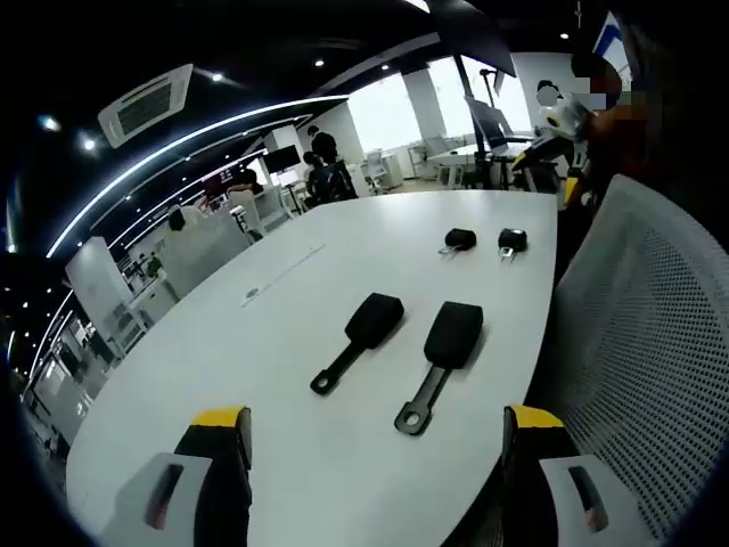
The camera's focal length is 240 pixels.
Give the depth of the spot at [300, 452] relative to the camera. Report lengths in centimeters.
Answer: I'd estimate 20.5 centimeters.
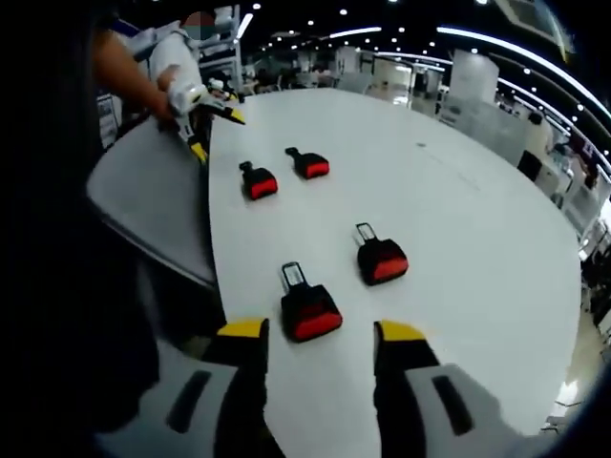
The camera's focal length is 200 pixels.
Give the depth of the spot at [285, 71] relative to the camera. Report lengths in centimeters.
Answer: I'd estimate 365.5 centimeters.
